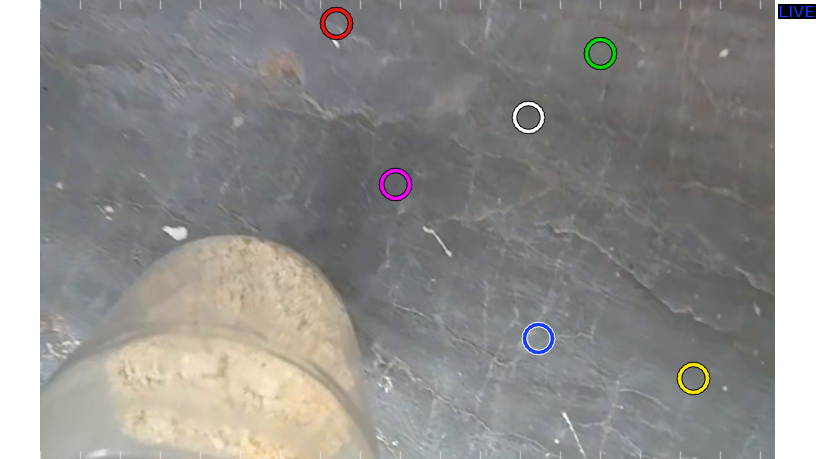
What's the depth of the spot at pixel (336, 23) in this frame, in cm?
26.5cm from the camera.
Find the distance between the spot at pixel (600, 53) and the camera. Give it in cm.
24.7cm, roughly.
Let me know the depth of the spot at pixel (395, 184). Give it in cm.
About 25.5cm.
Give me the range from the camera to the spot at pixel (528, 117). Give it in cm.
Roughly 24.9cm.
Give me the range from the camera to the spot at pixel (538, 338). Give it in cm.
I'd say 24.1cm.
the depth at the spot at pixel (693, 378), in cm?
It's roughly 23.2cm from the lens.
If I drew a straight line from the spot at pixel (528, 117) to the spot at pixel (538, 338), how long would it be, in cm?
8.1cm or so.
